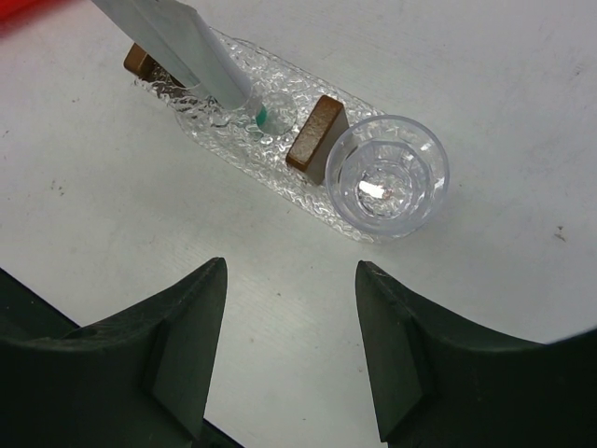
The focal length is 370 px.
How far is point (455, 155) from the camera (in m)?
0.330
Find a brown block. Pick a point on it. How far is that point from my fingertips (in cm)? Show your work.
Where the fingertips would meet: pixel (289, 269), depth ≈ 14.9 cm
Brown block: pixel (326, 123), depth ≈ 27.3 cm
Forward = object depth − fingertip depth = 27.3 − 14.9 = 12.4 cm
Right of the fingertips ≈ 2.5 cm
Down from the fingertips ≈ -9.2 cm
Distance = √(forward² + right² + down²) = √(12.4² + 2.5² + (-9.2)²) = 15.6 cm
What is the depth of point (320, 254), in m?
0.349
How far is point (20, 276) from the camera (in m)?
0.421
